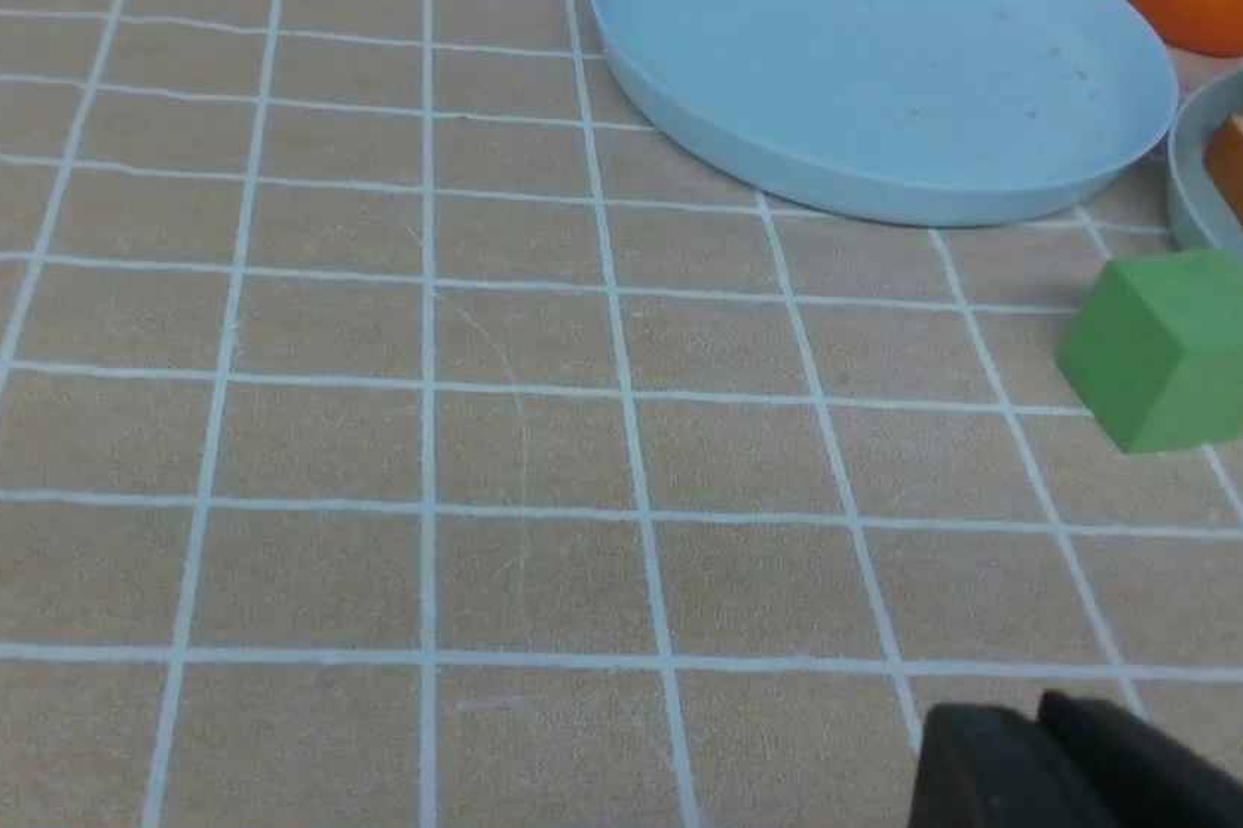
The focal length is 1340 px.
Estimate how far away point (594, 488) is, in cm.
30.3
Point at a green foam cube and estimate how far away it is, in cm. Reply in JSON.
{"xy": [1184, 342], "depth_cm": 30.4}
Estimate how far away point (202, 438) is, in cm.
30.1
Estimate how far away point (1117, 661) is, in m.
0.284
